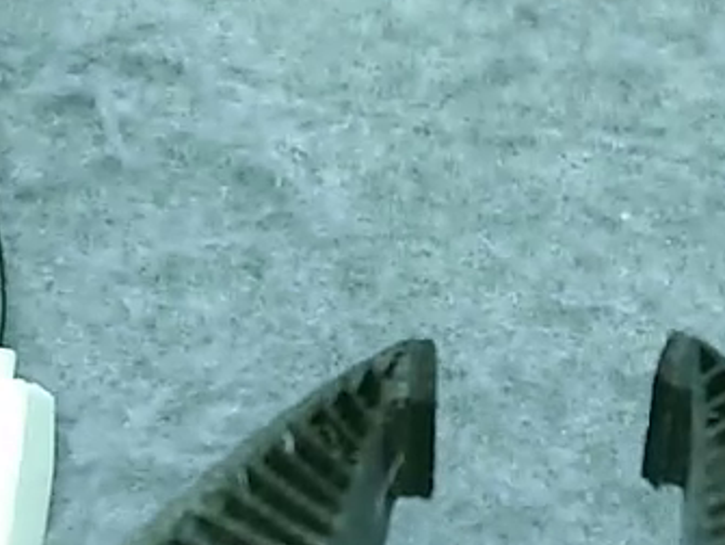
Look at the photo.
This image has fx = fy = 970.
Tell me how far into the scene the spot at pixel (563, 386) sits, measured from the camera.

20.8 cm.

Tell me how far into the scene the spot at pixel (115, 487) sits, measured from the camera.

21.1 cm.

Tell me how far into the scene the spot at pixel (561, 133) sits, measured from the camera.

22.0 cm.

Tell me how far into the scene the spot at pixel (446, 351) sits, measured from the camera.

21.2 cm.

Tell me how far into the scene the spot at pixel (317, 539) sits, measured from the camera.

9.4 cm.

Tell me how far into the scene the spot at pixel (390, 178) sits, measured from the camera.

22.1 cm.

